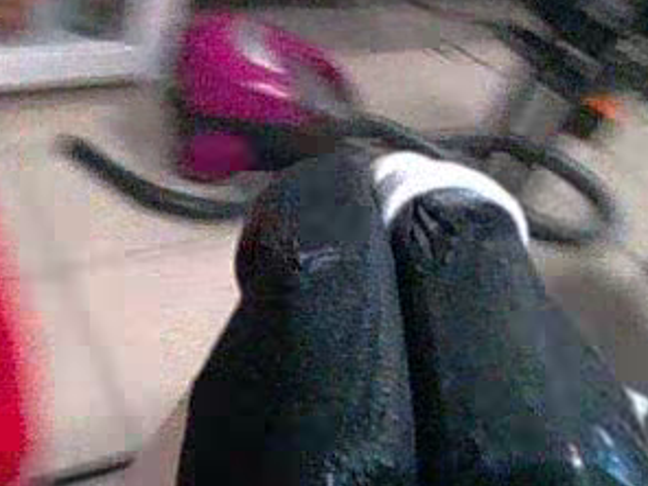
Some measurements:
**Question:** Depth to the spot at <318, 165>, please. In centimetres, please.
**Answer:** 8.6

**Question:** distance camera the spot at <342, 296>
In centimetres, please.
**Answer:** 6.8

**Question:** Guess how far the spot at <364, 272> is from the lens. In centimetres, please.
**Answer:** 7.1

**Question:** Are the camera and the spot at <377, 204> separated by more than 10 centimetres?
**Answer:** No

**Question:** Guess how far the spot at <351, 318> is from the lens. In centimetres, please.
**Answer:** 6.7

